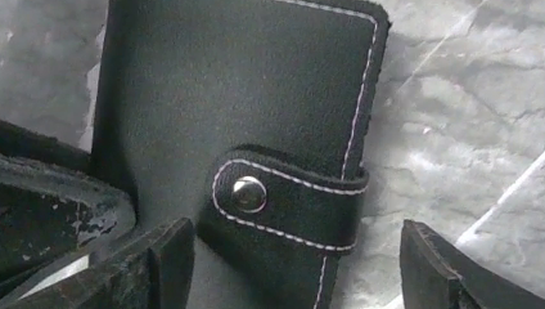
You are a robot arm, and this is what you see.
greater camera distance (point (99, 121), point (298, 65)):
Point (99, 121)
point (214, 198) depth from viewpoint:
152 mm
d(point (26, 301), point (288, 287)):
77 mm
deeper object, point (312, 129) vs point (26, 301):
Point (312, 129)
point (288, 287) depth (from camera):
153 mm
